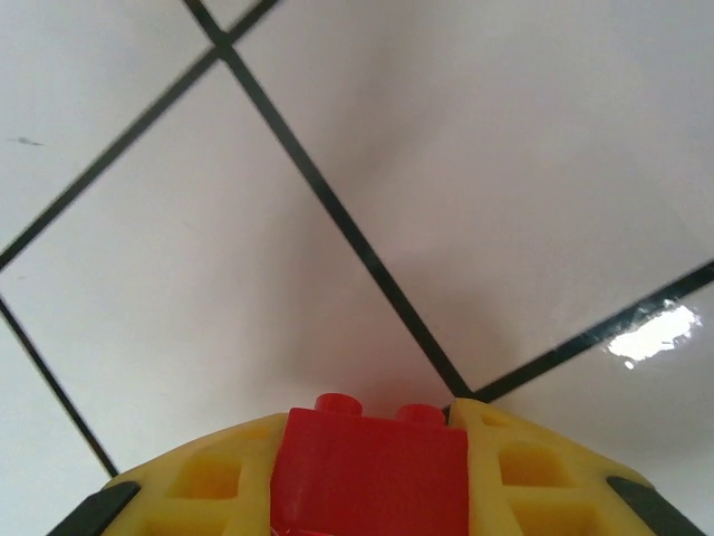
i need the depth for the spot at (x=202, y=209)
around 10.9 centimeters
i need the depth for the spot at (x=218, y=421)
around 11.6 centimeters
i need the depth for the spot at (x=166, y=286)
around 11.4 centimeters
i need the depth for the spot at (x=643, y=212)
around 8.7 centimeters
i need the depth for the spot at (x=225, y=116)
around 10.4 centimeters
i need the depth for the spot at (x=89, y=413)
around 12.6 centimeters
